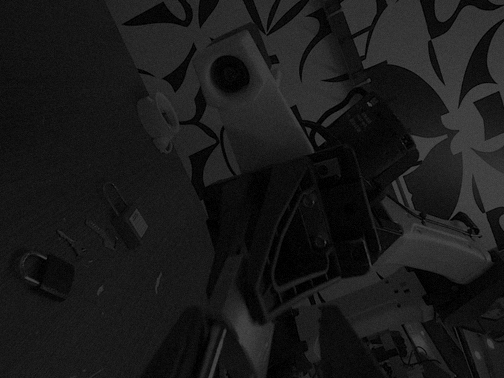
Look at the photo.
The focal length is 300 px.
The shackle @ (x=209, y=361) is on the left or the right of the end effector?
Left.

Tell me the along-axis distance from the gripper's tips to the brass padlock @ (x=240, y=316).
~6 millimeters.

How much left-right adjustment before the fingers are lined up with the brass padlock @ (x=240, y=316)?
5 millimeters left.

